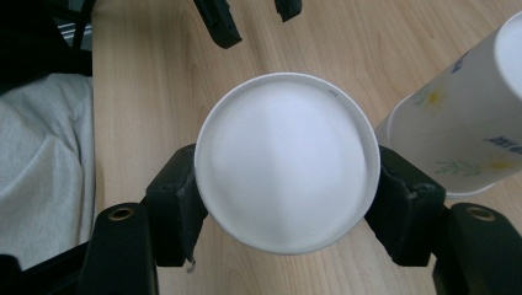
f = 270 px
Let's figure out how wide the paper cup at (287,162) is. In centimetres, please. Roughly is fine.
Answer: I'd put it at 5 cm.
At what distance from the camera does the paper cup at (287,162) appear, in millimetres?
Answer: 81 mm from the camera.
